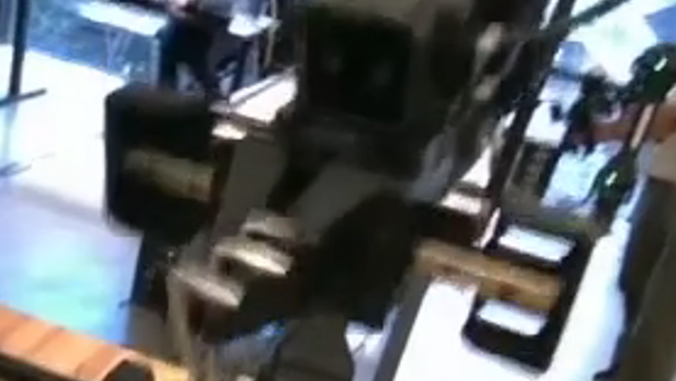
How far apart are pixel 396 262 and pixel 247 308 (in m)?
0.058

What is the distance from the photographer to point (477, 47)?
286 millimetres

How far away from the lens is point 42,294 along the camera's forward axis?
106.05 inches

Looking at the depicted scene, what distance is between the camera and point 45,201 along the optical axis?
3.495 m

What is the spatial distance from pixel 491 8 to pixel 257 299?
14.9 centimetres

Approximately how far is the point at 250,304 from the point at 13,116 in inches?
184.71

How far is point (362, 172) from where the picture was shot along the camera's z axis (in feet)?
0.883

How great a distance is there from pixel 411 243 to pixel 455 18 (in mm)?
74

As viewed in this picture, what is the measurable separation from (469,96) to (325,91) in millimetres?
51

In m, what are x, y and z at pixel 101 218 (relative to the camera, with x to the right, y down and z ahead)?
(-1.068, 0.125, 3.474)

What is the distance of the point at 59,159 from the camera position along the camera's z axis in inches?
158.83

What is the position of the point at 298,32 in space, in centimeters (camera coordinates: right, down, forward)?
(-1.5, -5.4, 28.4)

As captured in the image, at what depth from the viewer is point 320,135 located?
0.281 meters

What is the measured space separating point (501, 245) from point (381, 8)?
8.8 cm

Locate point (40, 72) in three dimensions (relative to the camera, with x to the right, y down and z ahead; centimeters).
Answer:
(-184.2, -73.2, 480.7)

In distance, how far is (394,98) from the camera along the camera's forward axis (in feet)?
0.906

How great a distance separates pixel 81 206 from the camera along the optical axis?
354.6 cm

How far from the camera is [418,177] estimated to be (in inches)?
10.71
